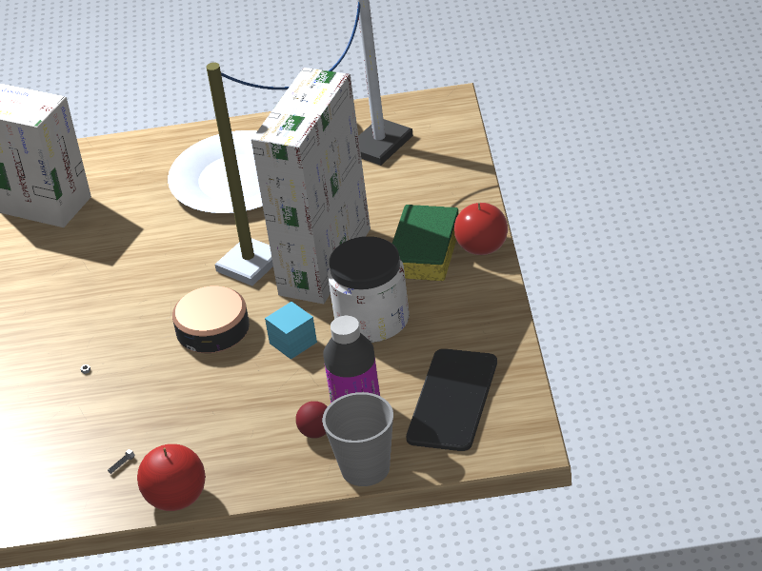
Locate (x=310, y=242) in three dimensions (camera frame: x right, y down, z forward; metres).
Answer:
(-0.079, -0.049, 2.146)

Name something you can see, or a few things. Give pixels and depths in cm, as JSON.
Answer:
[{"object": "can", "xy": [210, 319], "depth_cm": 215.0}, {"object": "box", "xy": [310, 181], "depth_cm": 210.4}]

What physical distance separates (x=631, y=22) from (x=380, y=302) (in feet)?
6.375

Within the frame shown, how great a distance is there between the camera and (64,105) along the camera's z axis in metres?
2.306

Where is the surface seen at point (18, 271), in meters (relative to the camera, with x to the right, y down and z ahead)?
(-0.440, -0.017, 2.307)

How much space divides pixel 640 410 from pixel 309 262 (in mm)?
1029

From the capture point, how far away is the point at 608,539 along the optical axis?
111.87 inches

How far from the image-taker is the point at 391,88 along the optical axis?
12.450ft

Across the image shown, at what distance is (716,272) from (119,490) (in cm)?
154.8

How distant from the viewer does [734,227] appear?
11.032 ft

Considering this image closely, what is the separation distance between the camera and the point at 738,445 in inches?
116.55

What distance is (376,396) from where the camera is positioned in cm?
196.9

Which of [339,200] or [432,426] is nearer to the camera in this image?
[432,426]

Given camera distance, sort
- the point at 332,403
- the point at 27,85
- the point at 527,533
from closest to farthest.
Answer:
1. the point at 332,403
2. the point at 527,533
3. the point at 27,85

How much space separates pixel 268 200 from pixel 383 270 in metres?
0.156

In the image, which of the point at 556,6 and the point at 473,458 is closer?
the point at 473,458

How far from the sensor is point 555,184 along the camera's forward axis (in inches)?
138.12

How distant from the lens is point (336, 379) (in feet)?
6.581
